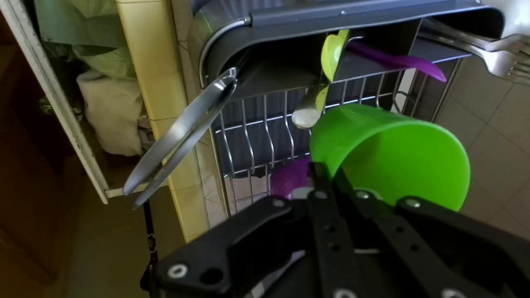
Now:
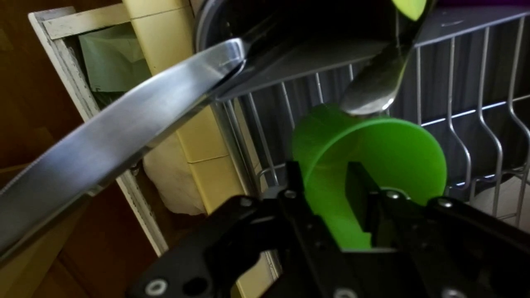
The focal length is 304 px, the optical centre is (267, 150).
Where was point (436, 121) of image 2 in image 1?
[333, 104]
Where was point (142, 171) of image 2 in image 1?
[84, 115]
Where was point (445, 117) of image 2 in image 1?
[339, 102]
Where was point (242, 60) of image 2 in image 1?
[235, 79]
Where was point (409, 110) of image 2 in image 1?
hidden
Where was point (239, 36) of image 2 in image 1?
[235, 65]
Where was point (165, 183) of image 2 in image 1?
[105, 127]
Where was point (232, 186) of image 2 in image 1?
hidden
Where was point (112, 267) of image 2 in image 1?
[21, 202]
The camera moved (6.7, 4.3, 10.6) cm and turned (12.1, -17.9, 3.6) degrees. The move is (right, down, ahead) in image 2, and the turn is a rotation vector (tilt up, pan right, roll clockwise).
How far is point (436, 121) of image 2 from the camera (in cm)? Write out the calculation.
Match in image 1: (333, 104)
Lens distortion: small
Without the rotation = (333, 104) rotated by (-12.1, 17.9, -3.6) degrees = (441, 160)
Shift in y = 160 - 121 = 39 px
Pixels from centre = 160 - 150 = 10 px
Depth = (focal length * move down - pixels from centre * move ahead) / shift = (304 * 4.3 - 10 * 10.6) / 39 = (1307.2 - 106) / 39 = 1201.2 / 39 = 30.8 cm
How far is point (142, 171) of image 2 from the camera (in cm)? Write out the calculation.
Match in image 1: (84, 115)
Lens distortion: small
Without the rotation = (84, 115) rotated by (-12.1, 17.9, -3.6) degrees = (196, 188)
Shift in x = 196 - 142 = 54 px
Pixels from centre = 196 - 267 = -71 px
Depth = (focal length * move right - pixels from centre * move ahead) / shift = (304 * 6.7 - (-71) * 10.6) / 54 = (2036.8 - (-752.6)) / 54 = 2789.4 / 54 = 51.7 cm
